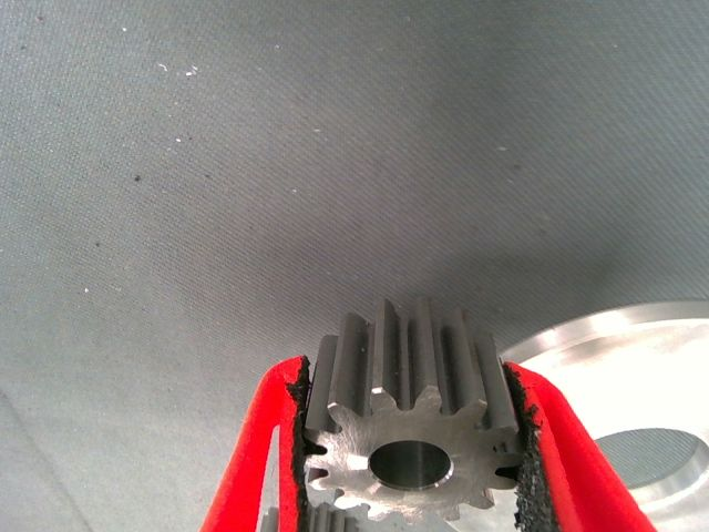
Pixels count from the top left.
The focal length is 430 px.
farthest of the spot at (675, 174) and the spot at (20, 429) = the spot at (20, 429)
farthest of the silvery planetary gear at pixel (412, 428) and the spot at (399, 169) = the spot at (399, 169)
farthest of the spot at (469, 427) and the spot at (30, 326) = the spot at (30, 326)
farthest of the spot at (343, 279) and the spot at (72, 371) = the spot at (72, 371)
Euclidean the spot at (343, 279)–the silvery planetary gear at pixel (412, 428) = 1.9 inches
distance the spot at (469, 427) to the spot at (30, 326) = 5.2 inches
